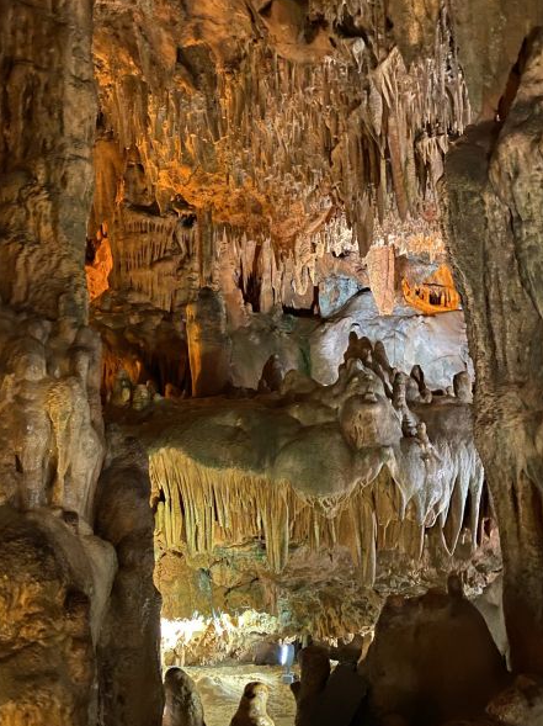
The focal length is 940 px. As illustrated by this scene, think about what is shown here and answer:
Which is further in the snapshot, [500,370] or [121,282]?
[121,282]

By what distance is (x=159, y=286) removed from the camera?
1182cm

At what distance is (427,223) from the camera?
11.7 metres

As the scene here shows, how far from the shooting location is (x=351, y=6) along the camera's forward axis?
7575 mm

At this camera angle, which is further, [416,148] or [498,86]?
[416,148]

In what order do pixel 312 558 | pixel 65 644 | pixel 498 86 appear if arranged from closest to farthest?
pixel 65 644 < pixel 498 86 < pixel 312 558

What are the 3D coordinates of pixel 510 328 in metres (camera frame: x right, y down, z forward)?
(1.16, -0.17, 4.60)

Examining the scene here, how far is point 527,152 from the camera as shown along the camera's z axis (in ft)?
14.6

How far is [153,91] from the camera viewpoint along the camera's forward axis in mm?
9318

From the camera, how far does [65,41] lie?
534 cm

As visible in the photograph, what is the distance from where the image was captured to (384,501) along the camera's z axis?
8.73 metres

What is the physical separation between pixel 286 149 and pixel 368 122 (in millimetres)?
1162

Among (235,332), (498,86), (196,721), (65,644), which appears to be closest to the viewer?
(65,644)

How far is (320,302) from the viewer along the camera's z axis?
15.0 m

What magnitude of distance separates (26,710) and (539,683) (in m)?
2.08

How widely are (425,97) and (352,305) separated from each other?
643cm

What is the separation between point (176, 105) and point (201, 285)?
2849 millimetres

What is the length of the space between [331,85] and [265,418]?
3.17 m

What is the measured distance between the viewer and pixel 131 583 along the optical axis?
4833 millimetres

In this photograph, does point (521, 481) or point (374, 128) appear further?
point (374, 128)

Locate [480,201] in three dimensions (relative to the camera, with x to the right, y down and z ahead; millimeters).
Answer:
(1036, -799, 4704)

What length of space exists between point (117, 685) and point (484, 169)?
10.4ft

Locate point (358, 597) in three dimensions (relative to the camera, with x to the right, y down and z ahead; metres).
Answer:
(1.07, 2.88, 11.54)
